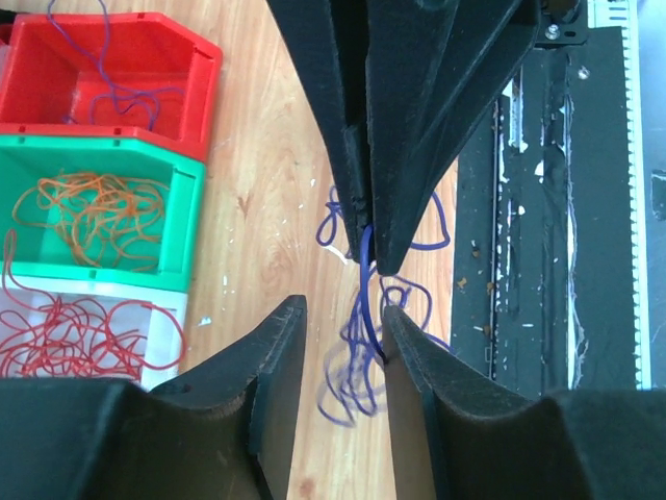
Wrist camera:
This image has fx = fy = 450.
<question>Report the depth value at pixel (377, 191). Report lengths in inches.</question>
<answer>4.2 inches.</answer>
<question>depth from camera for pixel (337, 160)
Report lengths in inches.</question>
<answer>4.3 inches.</answer>
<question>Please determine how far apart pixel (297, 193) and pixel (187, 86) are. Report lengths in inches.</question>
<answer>5.5 inches.</answer>
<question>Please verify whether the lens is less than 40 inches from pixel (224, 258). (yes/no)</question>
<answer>Yes.</answer>
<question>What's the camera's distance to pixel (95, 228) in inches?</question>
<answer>17.2 inches.</answer>
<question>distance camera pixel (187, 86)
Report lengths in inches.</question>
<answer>16.6 inches.</answer>
